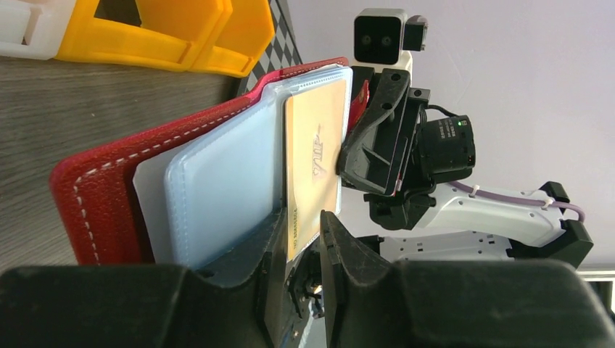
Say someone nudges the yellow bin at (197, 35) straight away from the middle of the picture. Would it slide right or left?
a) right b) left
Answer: b) left
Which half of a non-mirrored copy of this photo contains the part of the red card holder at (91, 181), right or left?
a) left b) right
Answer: a) left
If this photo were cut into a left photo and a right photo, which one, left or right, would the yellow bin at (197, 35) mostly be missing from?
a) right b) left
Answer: a) right
